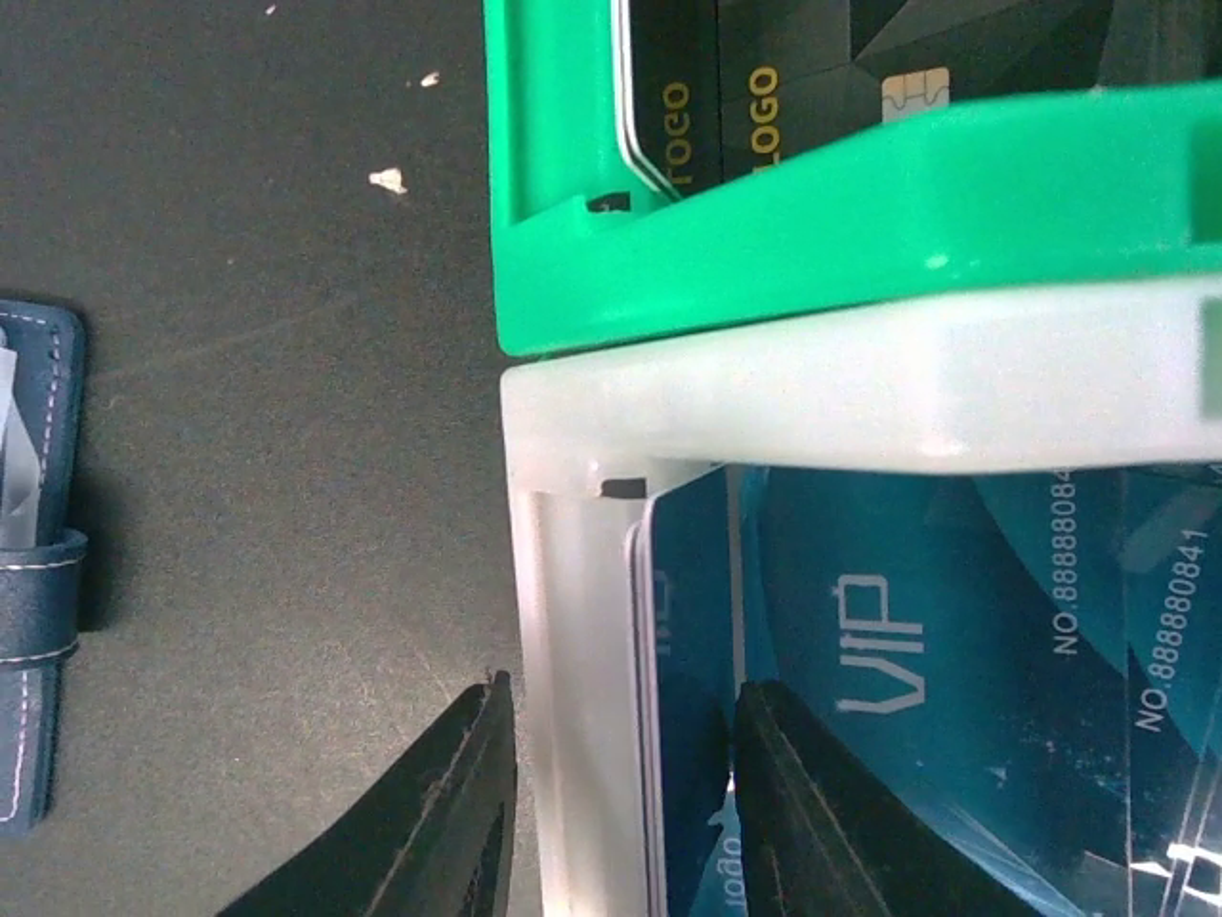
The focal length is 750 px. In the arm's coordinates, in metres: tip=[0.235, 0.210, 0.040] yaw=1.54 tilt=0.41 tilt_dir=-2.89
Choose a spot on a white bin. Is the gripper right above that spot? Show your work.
White bin: at (573, 631)
Spot straight below the gripper: (624, 721)
Error right in the picture ≈ -0.005 m
Error up in the picture ≈ 0.015 m
Picture right, in the arm's axes = (cos(yaw), sin(yaw)) = (cos(1.54), sin(1.54)) = (0.031, 1.000)
Picture up, in the arm's axes = (-sin(yaw), cos(yaw)) = (-1.000, 0.031)
Move = error right * picture right + error up * picture up = -0.005 * (0.031, 1.000) + 0.015 * (-1.000, 0.031) = (-0.015, -0.005) m
New position = tip + move = (0.235, 0.210) + (-0.015, -0.005) = (0.220, 0.205) m
Length of the move = sqrt((-0.015)^2 + (-0.005)^2) = 0.016 m
Lined up (within 0.02 m)? 0.016 < 0.02, so yes
